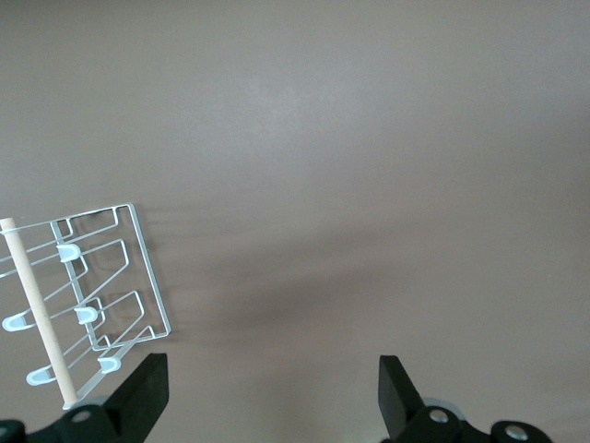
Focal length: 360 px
Roughly how far is the spot at (57, 232) from the spot at (514, 339) in the actual scene? Reply in plain English.
=> Just about 778 millimetres.
Depth estimate for the spot at (533, 273), please. Reply in plain English.
=> The spot at (533, 273) sits about 587 millimetres away.
Measure how far the spot at (533, 273) and the spot at (168, 188) are from each other. Reply in plain English.
=> Somewhere around 610 millimetres.
